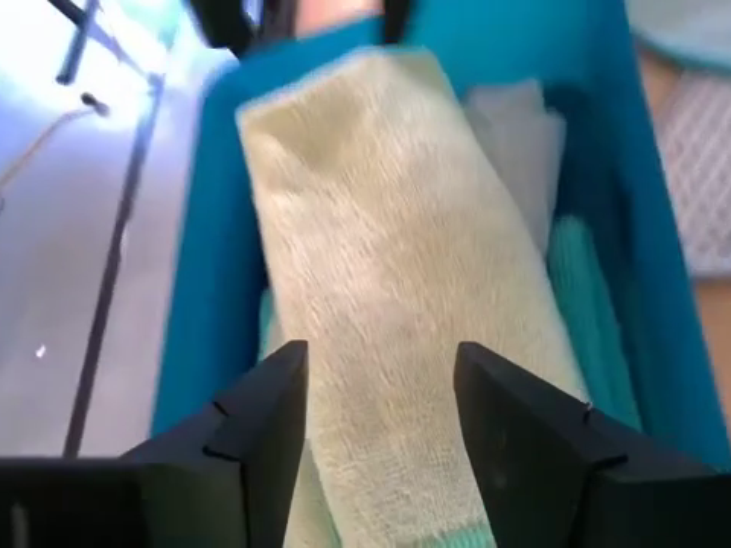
From where the picture was taken, the folded pale green towel at column 398, row 259 is about 0.18m away.
From where the picture was taken, the teal towel at column 599, row 326 is about 0.18m away.
From where the picture was taken, the spot at pixel column 296, row 157 is about 0.21m away.
